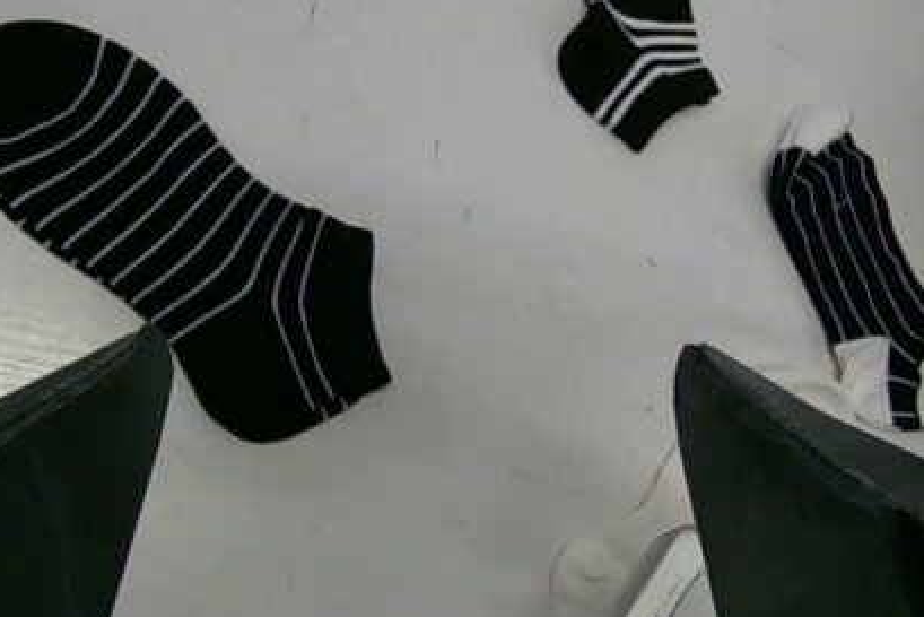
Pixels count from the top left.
Q1. To place a cup beside the striped sock seen at (89, 148) on the side away from the banded sock seen at (631, 66), should it go left or right of the striped sock seen at (89, 148) in the image?
A1. left

Q2. As the camera sees it, on which side, right or left, is the striped sock seen at (89, 148) free to be touched without a sideways swipe also catching the banded sock seen at (631, 66)?
A2. left

